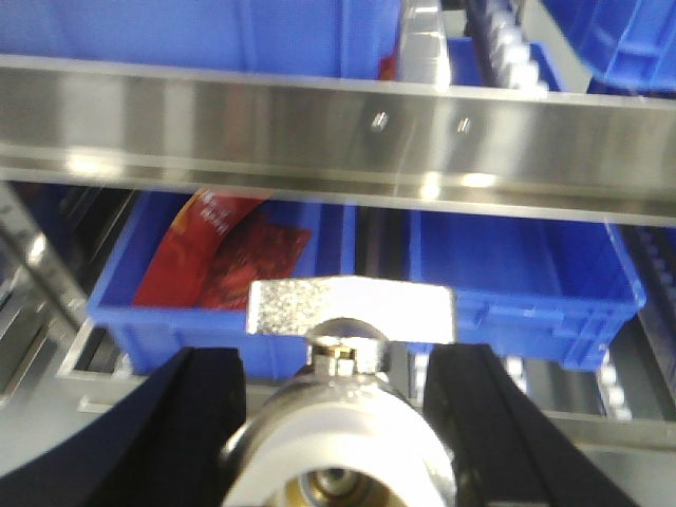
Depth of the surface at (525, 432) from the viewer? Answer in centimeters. Looking through the camera, the surface at (525, 432) is about 8.2 cm away.
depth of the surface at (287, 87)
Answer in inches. The camera sees the surface at (287, 87) at a depth of 13.7 in.
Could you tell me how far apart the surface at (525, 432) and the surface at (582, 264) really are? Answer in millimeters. The estimated distance from the surface at (582, 264) to the surface at (525, 432) is 869 mm.
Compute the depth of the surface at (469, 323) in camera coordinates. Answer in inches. The estimated depth of the surface at (469, 323) from the camera is 31.0 in.
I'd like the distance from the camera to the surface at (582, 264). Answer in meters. Relative to the camera, the surface at (582, 264) sits at a depth of 0.858 m.
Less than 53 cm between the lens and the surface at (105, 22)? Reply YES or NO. YES
